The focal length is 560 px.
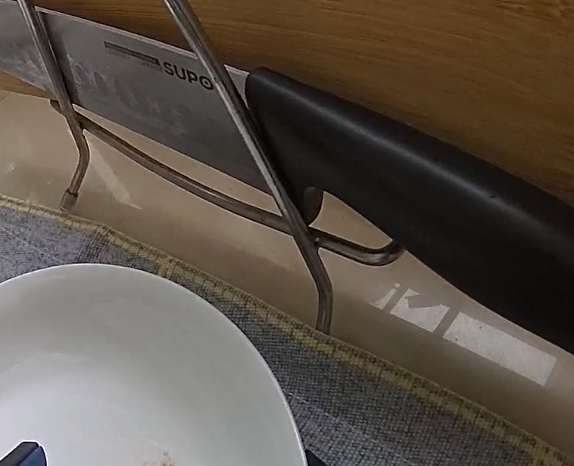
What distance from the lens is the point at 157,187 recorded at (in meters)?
0.239

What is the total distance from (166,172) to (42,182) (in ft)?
0.334

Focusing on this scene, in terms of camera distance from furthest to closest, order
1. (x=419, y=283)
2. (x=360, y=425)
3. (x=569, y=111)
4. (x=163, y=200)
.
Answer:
(x=163, y=200)
(x=419, y=283)
(x=360, y=425)
(x=569, y=111)

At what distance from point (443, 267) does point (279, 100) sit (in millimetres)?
52

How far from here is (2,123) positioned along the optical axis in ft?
1.035

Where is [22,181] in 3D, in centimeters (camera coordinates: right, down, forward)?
(-13.6, -3.1, 27.1)

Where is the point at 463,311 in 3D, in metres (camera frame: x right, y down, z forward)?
(0.058, 0.023, 0.178)

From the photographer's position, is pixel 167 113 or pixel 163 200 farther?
pixel 163 200

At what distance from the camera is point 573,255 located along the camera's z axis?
0.101 m

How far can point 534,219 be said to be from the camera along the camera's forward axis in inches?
4.13

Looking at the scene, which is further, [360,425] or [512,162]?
[360,425]

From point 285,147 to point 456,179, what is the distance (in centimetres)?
4.3

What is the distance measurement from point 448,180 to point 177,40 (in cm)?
8.1

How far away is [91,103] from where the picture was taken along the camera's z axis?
194mm

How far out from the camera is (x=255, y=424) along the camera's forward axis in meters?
0.141

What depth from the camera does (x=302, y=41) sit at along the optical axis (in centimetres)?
13.3

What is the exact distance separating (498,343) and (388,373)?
0.038 m

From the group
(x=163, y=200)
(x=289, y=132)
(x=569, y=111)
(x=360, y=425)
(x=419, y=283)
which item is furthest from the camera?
(x=163, y=200)

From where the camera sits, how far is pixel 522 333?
0.169m

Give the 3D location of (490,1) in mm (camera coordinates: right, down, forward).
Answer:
(43, -48, 103)

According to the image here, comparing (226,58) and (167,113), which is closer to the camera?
(226,58)

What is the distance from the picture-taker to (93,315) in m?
0.177

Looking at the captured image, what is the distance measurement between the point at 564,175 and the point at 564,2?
3.7 cm
